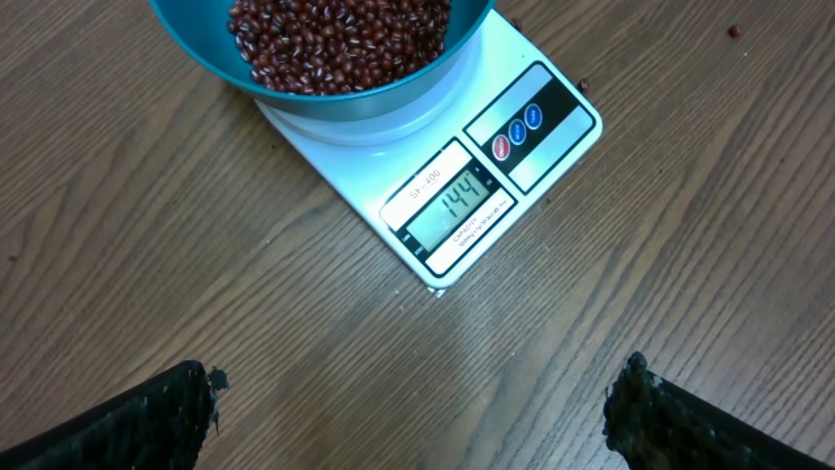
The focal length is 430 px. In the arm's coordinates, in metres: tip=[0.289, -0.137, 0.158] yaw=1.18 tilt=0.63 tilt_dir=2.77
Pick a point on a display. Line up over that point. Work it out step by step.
Display: at (457, 201)
Where the gripper would land: (420, 339)
Error right in the picture ≈ 0.022 m
Error up in the picture ≈ 0.081 m
Picture right, in the arm's axes = (cos(yaw), sin(yaw)) = (cos(1.18), sin(1.18)) = (0.381, 0.925)
Picture up, in the arm's axes = (-sin(yaw), cos(yaw)) = (-0.925, 0.381)
Move = error right × picture right + error up × picture up = 0.022 × (0.381, 0.925) + 0.081 × (-0.925, 0.381) = (-0.067, 0.051) m
New position = tip + move = (0.289, -0.137) + (-0.067, 0.051) = (0.222, -0.086) m
Length of the move = √((-0.067)² + 0.051²) = 0.084 m
Lined up already (within 0.02 m)? 0.084 ≥ 0.02, so no
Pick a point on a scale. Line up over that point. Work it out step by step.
Scale: at (441, 169)
Where the gripper would land: (420, 339)
Error right in the picture ≈ 0.011 m
Error up in the picture ≈ 0.101 m
Picture right, in the arm's axes = (cos(yaw), sin(yaw)) = (cos(1.18), sin(1.18)) = (0.381, 0.925)
Picture up, in the arm's axes = (-sin(yaw), cos(yaw)) = (-0.925, 0.381)
Move = error right × picture right + error up × picture up = 0.011 × (0.381, 0.925) + 0.101 × (-0.925, 0.381) = (-0.089, 0.049) m
New position = tip + move = (0.289, -0.137) + (-0.089, 0.049) = (0.200, -0.088) m
Length of the move = √((-0.089)² + 0.049²) = 0.102 m
Lined up already (within 0.02 m)? 0.102 ≥ 0.02, so no
